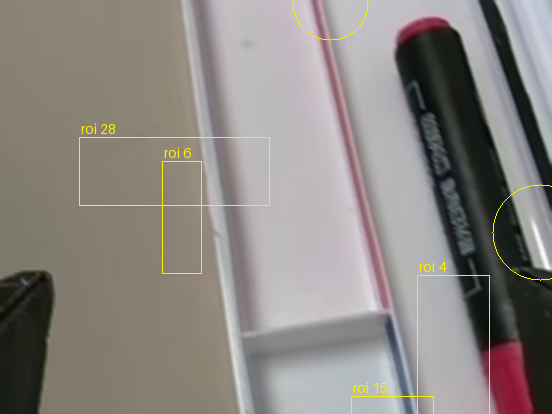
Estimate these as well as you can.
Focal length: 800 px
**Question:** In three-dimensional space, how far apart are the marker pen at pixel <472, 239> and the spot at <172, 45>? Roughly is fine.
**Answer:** 11 centimeters

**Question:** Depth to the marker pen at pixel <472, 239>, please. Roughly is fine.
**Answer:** 20 centimeters

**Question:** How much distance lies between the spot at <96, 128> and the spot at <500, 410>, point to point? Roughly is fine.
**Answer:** 13 centimeters

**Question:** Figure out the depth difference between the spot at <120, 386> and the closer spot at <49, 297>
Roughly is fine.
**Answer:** 8 centimeters

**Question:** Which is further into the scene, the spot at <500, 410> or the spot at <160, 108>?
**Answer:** The spot at <160, 108>

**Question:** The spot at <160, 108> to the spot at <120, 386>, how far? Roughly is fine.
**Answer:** 8 centimeters

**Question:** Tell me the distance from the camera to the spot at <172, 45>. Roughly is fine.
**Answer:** 24 centimeters

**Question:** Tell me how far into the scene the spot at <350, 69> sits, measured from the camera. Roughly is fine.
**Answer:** 23 centimeters

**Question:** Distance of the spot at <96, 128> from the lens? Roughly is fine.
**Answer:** 23 centimeters

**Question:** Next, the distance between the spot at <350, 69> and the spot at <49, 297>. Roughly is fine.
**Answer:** 14 centimeters

